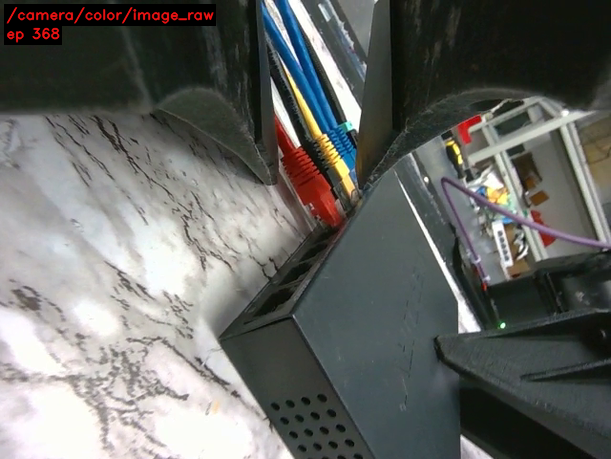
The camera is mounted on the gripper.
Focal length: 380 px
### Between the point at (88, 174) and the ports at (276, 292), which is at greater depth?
the ports at (276, 292)

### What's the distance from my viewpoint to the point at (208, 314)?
3.9 inches

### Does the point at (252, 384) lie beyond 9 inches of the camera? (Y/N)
N

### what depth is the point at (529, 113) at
81.0 inches

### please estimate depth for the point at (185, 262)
3.9 inches

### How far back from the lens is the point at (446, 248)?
16.0 inches

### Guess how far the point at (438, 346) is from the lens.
6.6 inches

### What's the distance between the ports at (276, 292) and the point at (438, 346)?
3.8 inches

